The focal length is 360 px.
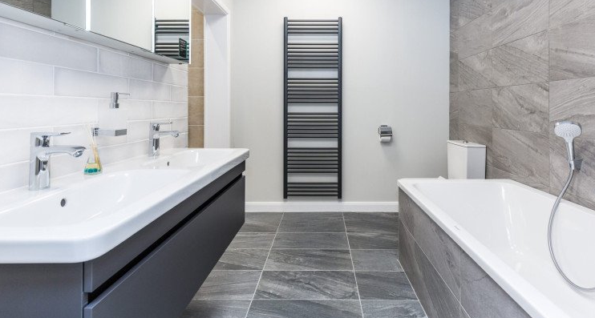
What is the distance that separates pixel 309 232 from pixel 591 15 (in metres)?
2.41

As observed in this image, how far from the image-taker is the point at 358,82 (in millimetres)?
3678

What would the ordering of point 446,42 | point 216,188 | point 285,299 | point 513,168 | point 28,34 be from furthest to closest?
point 446,42
point 513,168
point 285,299
point 216,188
point 28,34

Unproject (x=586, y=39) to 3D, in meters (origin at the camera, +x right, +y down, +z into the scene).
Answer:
(1.45, -0.60, 1.76)

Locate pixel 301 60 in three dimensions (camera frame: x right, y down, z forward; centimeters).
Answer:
(4, -100, 364)

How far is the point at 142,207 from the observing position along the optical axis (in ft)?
3.13

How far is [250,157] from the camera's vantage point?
379 centimetres

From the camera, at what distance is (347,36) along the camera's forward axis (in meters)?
3.66

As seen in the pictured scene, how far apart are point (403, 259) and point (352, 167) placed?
1.46 meters

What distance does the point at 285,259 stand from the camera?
2.61 m

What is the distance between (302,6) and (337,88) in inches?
35.9

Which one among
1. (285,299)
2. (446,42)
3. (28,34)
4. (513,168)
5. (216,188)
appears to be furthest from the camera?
(446,42)

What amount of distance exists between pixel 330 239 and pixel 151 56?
1925 millimetres

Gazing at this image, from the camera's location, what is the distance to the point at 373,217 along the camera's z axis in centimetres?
360

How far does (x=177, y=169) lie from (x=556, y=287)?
1.85 meters

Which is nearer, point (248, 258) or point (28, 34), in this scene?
point (28, 34)

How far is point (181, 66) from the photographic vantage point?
2.60 metres

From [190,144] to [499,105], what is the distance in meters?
2.83

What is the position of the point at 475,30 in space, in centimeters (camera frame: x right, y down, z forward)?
(153, -111, 305)

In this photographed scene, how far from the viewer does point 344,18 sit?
144 inches

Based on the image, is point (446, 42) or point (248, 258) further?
point (446, 42)

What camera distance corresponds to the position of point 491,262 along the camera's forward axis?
116 centimetres

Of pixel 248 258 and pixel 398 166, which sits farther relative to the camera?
pixel 398 166
